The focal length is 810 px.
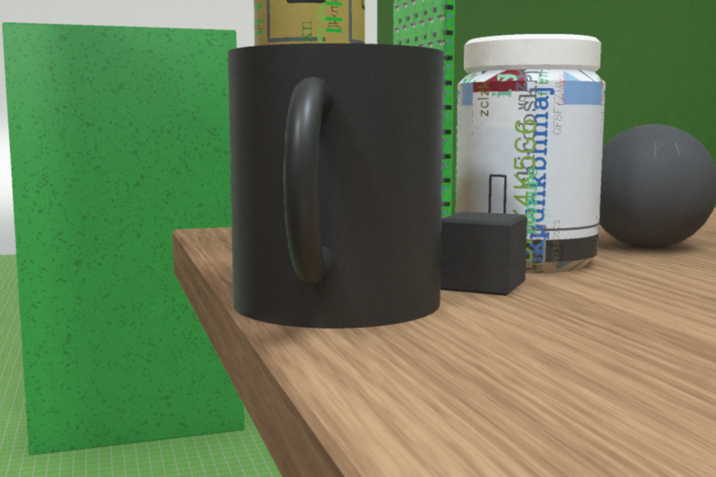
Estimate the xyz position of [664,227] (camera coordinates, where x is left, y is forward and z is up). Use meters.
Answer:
(-0.156, 0.411, 0.005)

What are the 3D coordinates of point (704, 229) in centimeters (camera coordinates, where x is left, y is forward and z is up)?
(-22.0, 51.4, 0.5)

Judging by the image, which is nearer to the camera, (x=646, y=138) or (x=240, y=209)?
(x=240, y=209)

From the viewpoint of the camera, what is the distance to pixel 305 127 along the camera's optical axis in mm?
229

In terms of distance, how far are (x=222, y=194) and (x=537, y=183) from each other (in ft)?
5.124

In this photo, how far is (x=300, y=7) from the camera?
363mm

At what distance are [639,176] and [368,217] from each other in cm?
19.8

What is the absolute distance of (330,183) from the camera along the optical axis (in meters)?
0.265

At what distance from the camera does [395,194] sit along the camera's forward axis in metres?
0.271

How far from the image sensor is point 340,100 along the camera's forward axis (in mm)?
261

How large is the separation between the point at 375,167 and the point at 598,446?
0.123 meters

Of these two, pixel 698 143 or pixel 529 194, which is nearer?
pixel 529 194

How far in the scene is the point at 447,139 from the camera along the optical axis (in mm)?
2710

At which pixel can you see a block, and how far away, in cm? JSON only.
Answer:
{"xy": [483, 253], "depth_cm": 32.2}

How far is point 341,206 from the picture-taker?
0.266m

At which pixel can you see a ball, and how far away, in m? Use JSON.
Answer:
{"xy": [655, 186], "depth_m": 0.404}

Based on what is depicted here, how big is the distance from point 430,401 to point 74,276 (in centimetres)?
171.7

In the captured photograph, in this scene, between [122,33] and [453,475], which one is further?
[122,33]

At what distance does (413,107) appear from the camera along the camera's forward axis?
271 mm
